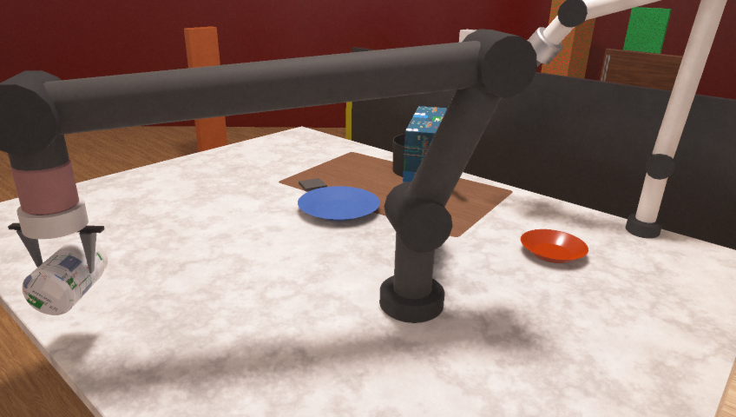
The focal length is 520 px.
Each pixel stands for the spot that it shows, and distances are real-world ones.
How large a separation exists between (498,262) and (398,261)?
304 mm

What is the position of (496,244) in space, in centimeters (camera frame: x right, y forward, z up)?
(29.1, 117.8, -8.1)

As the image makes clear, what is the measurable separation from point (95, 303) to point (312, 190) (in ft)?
1.972

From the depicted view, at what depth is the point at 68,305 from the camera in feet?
2.416

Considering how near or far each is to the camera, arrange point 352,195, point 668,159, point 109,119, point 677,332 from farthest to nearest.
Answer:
point 352,195 → point 668,159 → point 677,332 → point 109,119

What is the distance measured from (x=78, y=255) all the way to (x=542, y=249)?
0.898 metres

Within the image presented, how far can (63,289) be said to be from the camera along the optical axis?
2.378 feet

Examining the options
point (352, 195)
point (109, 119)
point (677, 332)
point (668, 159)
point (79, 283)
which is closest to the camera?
point (109, 119)

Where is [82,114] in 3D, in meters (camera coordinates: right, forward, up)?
(-0.365, 0.666, 0.120)

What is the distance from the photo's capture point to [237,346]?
0.842 meters

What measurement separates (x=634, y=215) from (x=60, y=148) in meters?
1.189

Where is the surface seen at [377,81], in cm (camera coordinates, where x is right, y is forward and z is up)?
(1.3, 73.8, 18.0)

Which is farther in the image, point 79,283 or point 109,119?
point 79,283

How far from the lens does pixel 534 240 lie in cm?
117.9

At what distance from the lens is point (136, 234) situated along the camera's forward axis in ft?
3.899

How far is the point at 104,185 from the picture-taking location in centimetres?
144.9

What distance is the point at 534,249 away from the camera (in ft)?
3.775

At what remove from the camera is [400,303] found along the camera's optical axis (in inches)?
35.39

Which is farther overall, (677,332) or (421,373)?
(677,332)

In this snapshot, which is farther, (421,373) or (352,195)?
(352,195)

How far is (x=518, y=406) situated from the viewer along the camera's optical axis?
2.417 feet

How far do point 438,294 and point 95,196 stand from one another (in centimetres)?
97.2

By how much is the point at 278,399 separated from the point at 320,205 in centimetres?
66.6
